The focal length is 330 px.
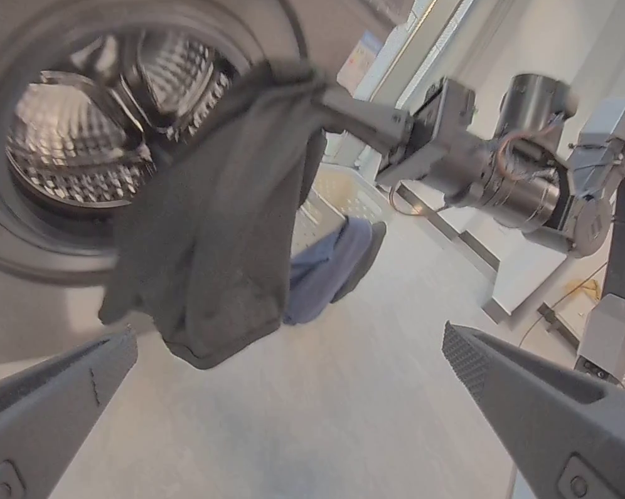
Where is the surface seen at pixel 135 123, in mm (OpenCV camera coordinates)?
(-366, -247, 573)

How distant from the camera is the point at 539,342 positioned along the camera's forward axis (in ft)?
6.571

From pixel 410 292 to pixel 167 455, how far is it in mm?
1242

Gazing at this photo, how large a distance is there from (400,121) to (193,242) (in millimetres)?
180

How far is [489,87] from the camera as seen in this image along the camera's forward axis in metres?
2.024

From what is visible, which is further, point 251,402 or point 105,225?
point 251,402

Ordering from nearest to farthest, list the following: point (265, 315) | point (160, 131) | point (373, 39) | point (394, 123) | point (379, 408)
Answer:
1. point (394, 123)
2. point (265, 315)
3. point (373, 39)
4. point (160, 131)
5. point (379, 408)

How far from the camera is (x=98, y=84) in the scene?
45.2 centimetres

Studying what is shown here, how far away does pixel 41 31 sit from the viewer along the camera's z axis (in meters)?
0.161

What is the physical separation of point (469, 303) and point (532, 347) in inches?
22.41

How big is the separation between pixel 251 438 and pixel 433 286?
1324 millimetres

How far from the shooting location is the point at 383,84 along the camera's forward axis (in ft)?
6.183

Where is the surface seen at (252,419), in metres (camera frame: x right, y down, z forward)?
(-0.122, 0.375, 0.688)

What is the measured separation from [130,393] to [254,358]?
31.2 cm

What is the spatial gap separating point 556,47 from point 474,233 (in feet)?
5.166

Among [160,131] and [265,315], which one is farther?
[160,131]

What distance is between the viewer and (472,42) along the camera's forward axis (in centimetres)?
175.3

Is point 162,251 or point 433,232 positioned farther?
point 433,232

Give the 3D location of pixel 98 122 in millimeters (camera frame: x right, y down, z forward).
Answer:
(-418, -230, 520)

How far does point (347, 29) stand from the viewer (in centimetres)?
35.9

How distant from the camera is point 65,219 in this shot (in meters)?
0.359

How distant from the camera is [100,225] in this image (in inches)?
15.75

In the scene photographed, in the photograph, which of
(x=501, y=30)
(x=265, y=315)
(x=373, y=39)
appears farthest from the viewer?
(x=501, y=30)
